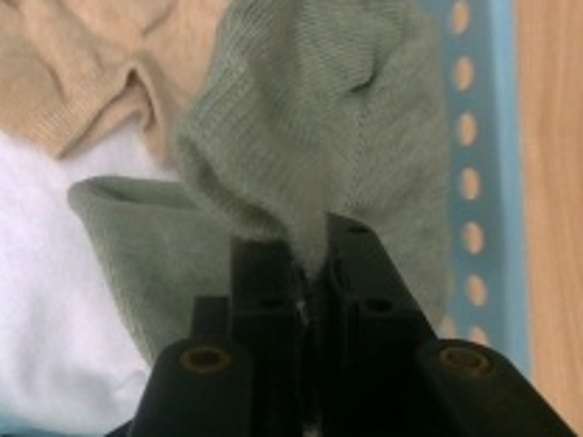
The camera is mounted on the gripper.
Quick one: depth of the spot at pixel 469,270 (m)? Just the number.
0.18
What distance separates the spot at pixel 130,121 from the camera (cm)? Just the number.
20
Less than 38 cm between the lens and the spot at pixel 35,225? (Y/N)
Y.
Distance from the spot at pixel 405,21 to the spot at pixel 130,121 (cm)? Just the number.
9
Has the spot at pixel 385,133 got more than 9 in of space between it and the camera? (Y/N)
N.
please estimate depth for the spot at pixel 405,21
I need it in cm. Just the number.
15
